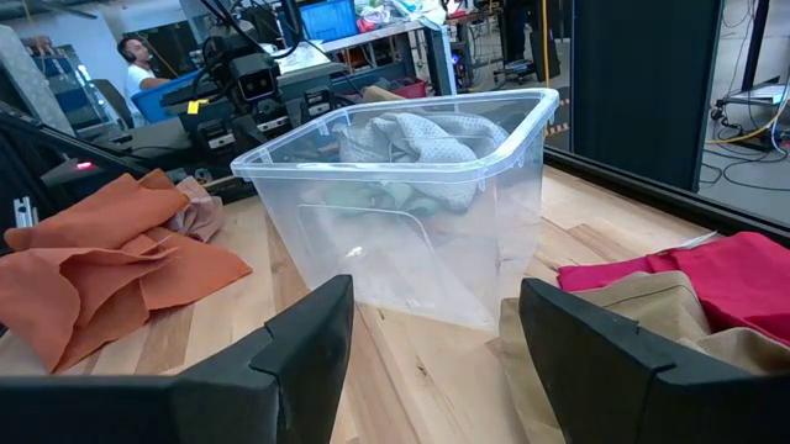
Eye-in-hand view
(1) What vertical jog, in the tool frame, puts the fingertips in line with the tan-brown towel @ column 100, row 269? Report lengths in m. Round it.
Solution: 0.13 down
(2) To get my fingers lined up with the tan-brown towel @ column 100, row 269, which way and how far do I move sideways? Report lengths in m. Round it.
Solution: 0.33 to the left
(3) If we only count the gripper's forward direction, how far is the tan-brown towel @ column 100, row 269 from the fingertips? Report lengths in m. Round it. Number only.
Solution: 0.28
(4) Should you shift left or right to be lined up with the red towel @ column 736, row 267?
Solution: right
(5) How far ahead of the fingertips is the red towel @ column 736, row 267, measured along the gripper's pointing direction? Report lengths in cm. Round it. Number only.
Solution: 18
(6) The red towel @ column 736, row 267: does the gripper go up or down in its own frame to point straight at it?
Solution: down
